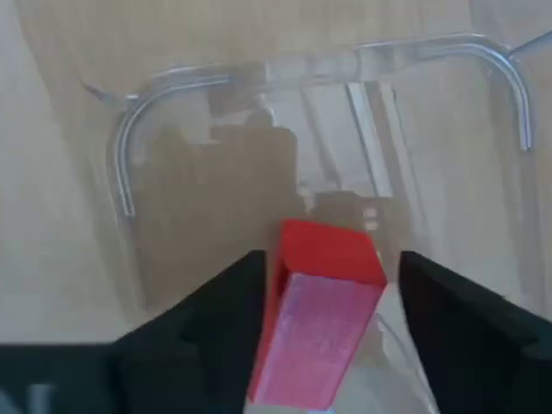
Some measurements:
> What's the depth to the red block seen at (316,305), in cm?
9.7 cm.
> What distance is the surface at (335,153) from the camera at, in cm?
12.3 cm.
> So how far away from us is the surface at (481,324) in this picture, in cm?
6.4 cm.
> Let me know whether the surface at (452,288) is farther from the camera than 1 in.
Yep.
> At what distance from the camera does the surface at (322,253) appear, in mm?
105 mm.
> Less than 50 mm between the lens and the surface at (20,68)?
Nope.
